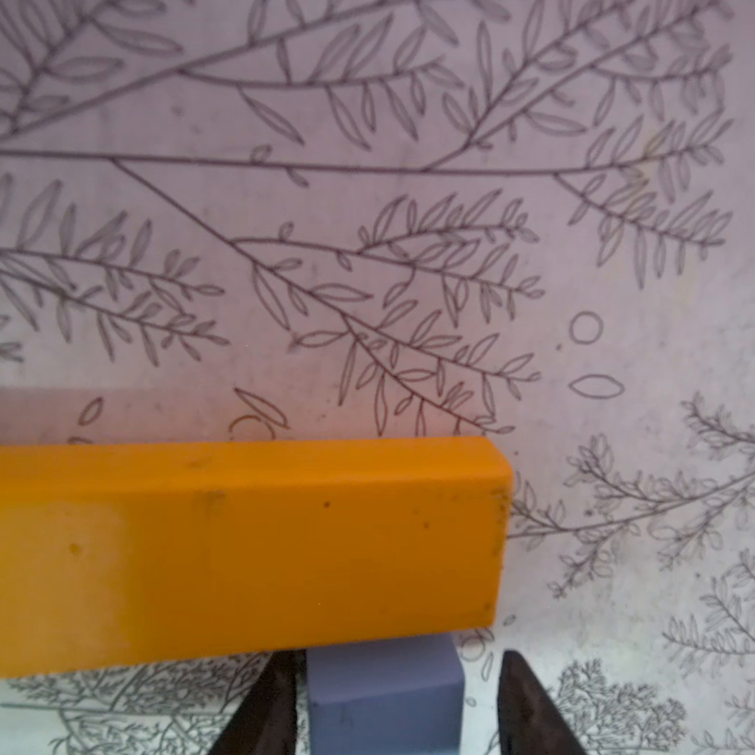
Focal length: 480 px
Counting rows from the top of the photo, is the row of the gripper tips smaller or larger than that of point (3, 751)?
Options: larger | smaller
smaller
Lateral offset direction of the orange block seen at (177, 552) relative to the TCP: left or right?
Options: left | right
left
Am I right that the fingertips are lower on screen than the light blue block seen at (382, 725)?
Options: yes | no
no
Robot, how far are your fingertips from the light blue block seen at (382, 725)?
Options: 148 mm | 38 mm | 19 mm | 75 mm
19 mm
